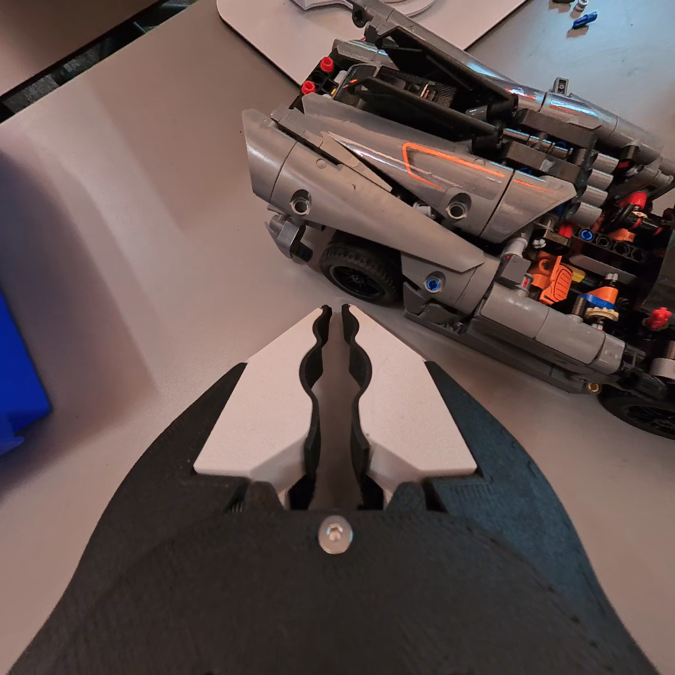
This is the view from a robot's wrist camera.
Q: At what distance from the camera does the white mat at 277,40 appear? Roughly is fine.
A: Along the camera's viewing axis, the white mat at 277,40 is 8in out.
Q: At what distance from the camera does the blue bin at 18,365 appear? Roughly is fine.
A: Along the camera's viewing axis, the blue bin at 18,365 is 6in out.
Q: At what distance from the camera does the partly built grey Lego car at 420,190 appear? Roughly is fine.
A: Along the camera's viewing axis, the partly built grey Lego car at 420,190 is 4in out.
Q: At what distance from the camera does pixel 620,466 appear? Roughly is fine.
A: Along the camera's viewing axis, pixel 620,466 is 6in out.
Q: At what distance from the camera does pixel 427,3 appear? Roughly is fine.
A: Along the camera's viewing axis, pixel 427,3 is 8in out.
